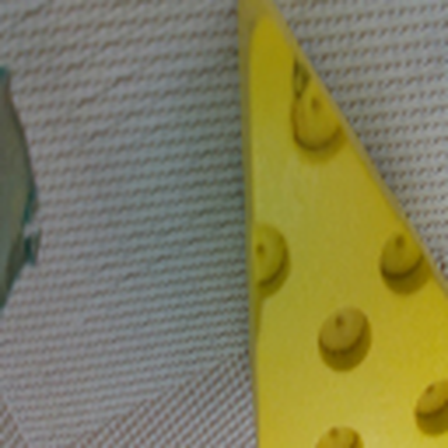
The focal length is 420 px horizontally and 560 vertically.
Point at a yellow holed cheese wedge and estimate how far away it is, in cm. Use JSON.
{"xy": [334, 264], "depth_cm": 7.3}
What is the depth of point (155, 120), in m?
0.084
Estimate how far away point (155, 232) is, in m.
0.092
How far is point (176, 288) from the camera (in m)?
0.097
